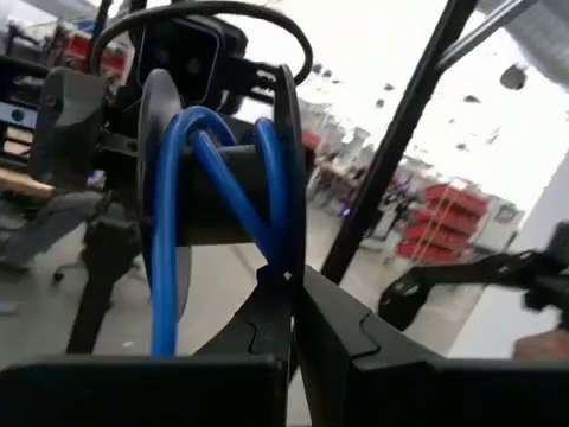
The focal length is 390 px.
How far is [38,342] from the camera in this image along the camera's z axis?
6.108ft

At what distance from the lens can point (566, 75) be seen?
3.30m

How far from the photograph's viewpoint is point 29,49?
9.665 ft

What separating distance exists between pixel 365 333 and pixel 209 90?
0.20 metres

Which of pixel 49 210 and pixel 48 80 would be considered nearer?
pixel 48 80

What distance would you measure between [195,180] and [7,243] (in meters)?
2.65

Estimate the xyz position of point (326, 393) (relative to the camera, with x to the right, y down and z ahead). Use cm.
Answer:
(0.8, 3.6, 7.6)

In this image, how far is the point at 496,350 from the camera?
3.19 meters

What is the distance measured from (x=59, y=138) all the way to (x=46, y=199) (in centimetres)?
216.7

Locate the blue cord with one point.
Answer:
[166, 204]

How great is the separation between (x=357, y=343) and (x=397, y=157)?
60.6cm

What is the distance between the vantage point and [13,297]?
2.05 meters

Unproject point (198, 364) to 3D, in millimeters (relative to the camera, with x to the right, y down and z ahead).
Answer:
(-8, 14, 35)

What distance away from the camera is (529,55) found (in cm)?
321.6

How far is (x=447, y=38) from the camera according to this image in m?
0.60

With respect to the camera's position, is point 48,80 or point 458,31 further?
point 458,31

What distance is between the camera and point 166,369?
3.4 centimetres

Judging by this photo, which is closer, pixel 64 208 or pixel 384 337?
pixel 384 337
